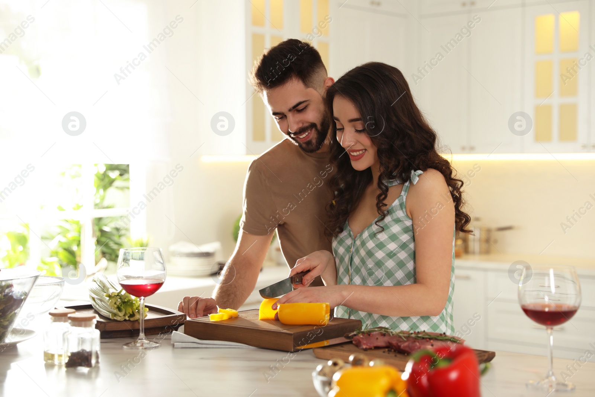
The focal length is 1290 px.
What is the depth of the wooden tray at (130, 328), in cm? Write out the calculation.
Endpoints: (67, 307), (185, 319)
True span ~ 26.1 cm
Span in the image = sqrt((185 - 67)**2 + (319 - 307)**2) = 119 px
Distance from the camera = focal length * true span / span in the image = 1290 * 26.1 / 119 = 282.9 cm
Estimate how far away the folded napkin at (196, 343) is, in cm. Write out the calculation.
Endpoints: (173, 346), (253, 346)
True span ~ 16.5 cm
Span in the image = 253 - 173 = 80 px
Distance from the camera = focal length * true span / span in the image = 1290 * 16.5 / 80 = 266.1 cm
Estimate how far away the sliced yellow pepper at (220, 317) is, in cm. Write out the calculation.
Endpoints: (209, 318), (231, 316)
True span ~ 4.6 cm
Span in the image = sqrt((231 - 209)**2 + (318 - 316)**2) = 22 px
Distance from the camera = focal length * true span / span in the image = 1290 * 4.6 / 22 = 269.7 cm
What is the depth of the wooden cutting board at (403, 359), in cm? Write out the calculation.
Endpoints: (313, 352), (490, 361)
True span ~ 34.5 cm
Span in the image = sqrt((490 - 313)**2 + (361 - 352)**2) = 177 px
Distance from the camera = focal length * true span / span in the image = 1290 * 34.5 / 177 = 251.4 cm
